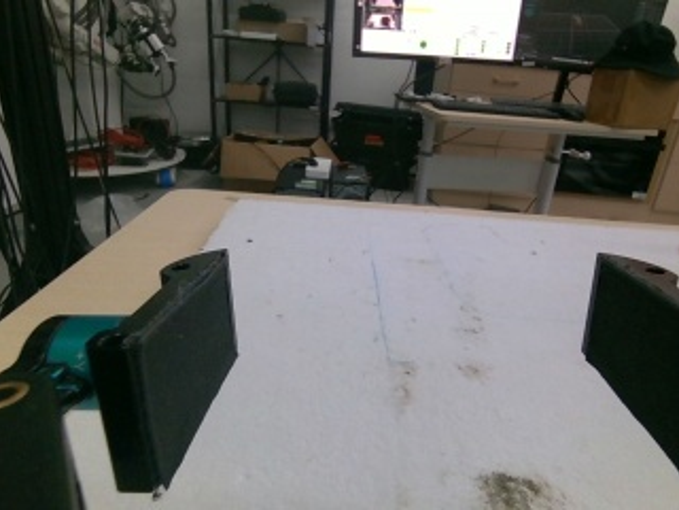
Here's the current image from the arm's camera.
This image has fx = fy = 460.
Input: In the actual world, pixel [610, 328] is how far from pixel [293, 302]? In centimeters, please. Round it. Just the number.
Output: 22
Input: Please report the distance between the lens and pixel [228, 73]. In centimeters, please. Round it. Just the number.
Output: 320
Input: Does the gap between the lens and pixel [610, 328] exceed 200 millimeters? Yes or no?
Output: no
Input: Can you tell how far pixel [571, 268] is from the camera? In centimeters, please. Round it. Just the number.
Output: 38
